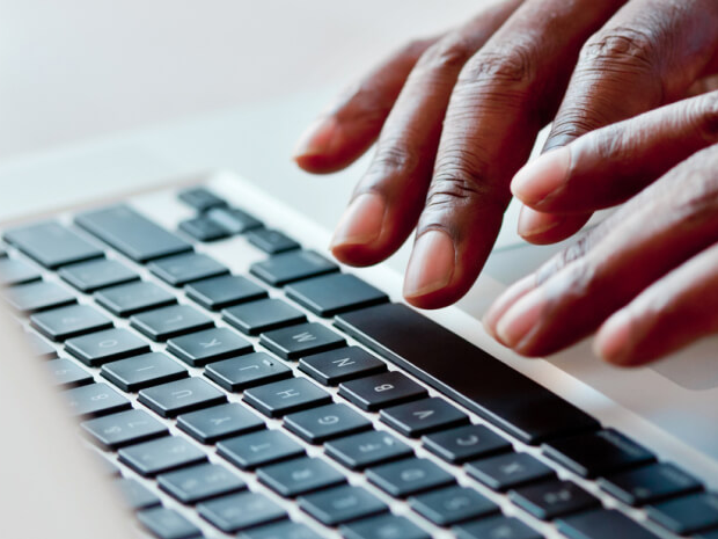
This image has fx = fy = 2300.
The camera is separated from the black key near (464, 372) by 0.589 meters.
